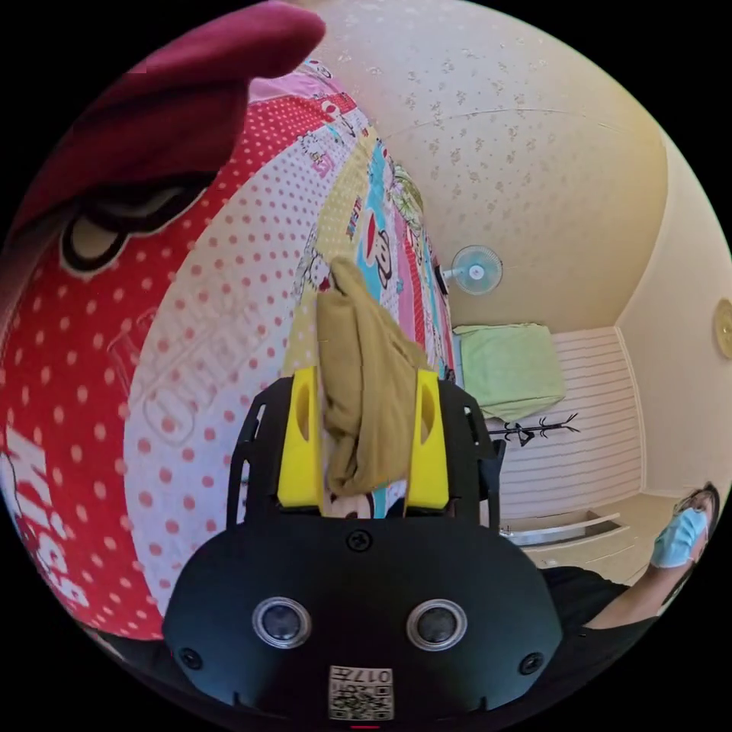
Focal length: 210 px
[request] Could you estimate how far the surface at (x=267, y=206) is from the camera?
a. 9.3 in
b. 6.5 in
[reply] b
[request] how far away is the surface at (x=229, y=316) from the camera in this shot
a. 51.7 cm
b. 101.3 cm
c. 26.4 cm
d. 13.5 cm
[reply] d
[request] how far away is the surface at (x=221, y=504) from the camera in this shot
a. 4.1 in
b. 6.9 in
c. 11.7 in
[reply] a
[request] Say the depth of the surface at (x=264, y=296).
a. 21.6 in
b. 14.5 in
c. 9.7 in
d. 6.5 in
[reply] d
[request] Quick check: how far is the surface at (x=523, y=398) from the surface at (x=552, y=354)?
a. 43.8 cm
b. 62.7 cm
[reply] b
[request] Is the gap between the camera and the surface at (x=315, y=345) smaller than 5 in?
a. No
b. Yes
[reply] a
